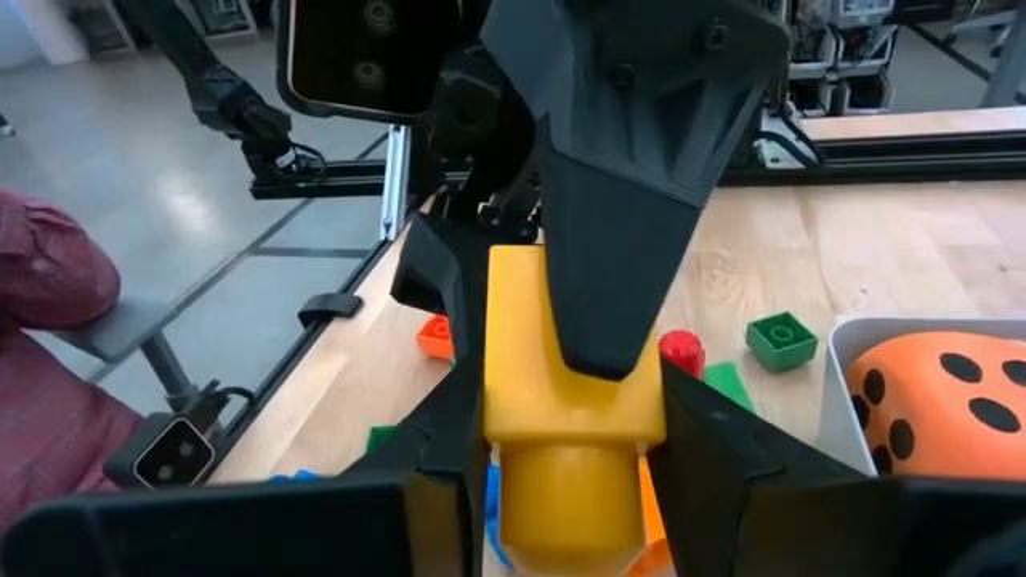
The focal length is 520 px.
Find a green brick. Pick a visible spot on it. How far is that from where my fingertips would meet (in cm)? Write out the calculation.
Where the fingertips would meet: pixel (566, 379), depth ~ 10.9 cm
Green brick: pixel (781, 342), depth ~ 34.2 cm
Ahead = object depth - fingertip depth = 34.2 - 10.9 = 23.3 cm
Right of the fingertips ~ 16.6 cm
Down from the fingertips ~ 1.5 cm
Total distance = sqrt(ahead**2 + right**2 + down**2) = sqrt(23.3**2 + 16.6**2 + 1.5**2) = 28.6 cm
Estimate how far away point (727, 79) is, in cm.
10.1
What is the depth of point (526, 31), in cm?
10.1
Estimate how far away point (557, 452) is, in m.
0.086
